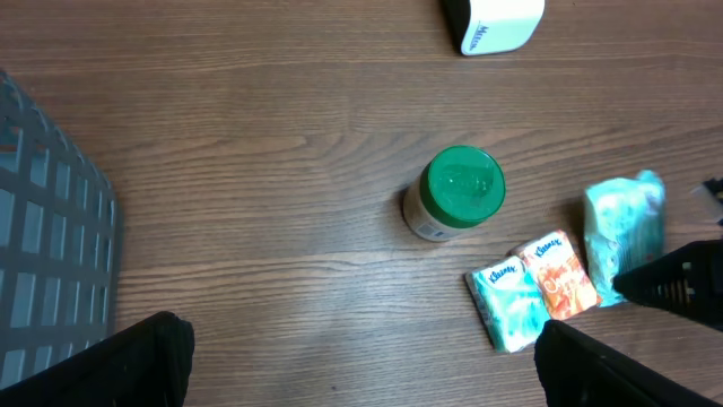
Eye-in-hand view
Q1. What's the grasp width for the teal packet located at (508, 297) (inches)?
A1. About 2.3 in across.

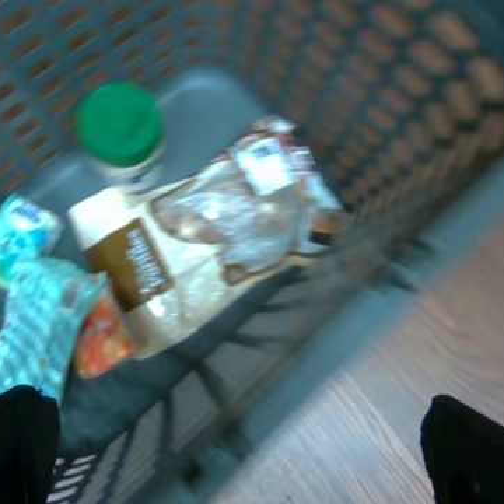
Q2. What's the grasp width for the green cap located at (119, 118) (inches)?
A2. About 2.6 in across.

